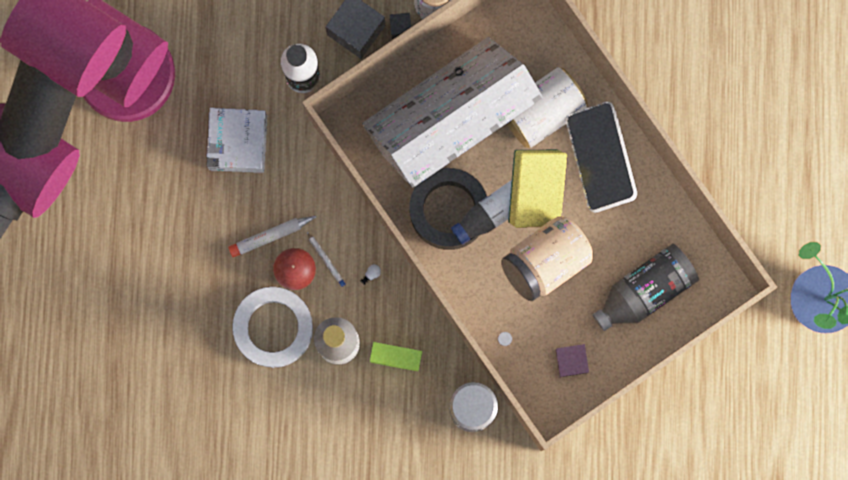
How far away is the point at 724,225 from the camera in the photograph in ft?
10.437

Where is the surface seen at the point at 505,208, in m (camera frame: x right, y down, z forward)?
(0.116, -0.045, 3.197)

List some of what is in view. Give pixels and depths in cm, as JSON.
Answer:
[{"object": "can", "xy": [548, 108], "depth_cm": 323.1}]

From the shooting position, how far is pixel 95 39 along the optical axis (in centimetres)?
281.9

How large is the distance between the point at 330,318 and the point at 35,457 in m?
0.486

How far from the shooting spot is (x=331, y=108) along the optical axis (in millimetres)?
3306

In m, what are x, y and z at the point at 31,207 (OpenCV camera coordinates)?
(-0.520, -0.043, 2.967)

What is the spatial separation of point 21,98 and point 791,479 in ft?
4.031

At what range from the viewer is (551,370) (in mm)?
3261

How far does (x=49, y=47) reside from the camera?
282.4 centimetres

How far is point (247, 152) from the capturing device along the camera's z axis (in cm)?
325.7

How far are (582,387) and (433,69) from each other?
0.517 metres

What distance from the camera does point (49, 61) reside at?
111.52 inches

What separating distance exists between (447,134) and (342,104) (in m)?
0.222

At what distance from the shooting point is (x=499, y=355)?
10.707 ft
